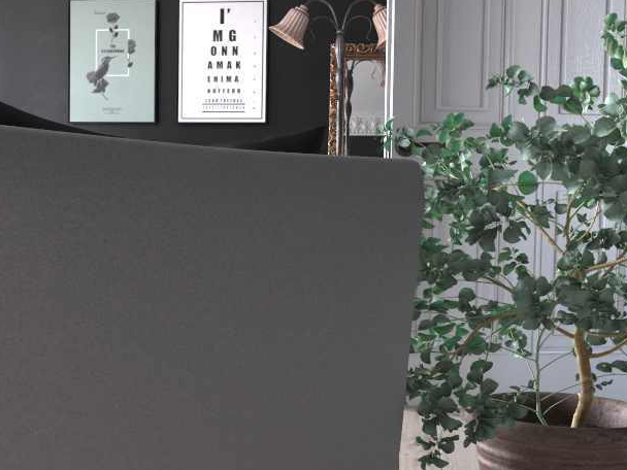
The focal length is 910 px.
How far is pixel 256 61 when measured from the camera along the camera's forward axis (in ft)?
25.6

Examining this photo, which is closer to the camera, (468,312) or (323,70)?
(468,312)

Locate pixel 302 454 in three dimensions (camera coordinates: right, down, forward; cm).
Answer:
(-1, 30, 123)

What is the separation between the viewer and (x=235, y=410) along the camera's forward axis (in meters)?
1.13

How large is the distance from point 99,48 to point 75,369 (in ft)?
24.1

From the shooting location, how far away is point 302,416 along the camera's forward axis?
3.98 ft

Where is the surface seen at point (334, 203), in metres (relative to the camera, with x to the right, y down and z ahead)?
(0.03, -0.04, 1.23)

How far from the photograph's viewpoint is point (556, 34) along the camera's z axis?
3.56 meters

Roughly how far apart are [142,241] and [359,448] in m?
0.50

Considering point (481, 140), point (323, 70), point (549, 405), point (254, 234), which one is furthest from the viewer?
point (323, 70)

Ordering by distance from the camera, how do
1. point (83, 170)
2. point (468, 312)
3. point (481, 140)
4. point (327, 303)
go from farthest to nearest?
point (481, 140)
point (468, 312)
point (327, 303)
point (83, 170)

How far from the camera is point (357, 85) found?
7722 mm

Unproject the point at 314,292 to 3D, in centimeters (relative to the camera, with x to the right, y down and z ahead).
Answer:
(0, 8, 120)

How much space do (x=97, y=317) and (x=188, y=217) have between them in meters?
0.16

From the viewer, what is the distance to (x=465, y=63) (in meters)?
3.50

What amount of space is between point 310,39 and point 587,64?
447 centimetres

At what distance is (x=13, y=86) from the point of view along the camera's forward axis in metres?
8.05

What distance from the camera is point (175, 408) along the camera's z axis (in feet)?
3.49

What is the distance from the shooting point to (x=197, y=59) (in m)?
7.84

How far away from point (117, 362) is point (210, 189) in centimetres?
23

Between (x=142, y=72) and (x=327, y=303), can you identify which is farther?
(x=142, y=72)

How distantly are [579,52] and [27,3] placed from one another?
5.84m

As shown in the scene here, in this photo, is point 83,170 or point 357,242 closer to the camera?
point 83,170
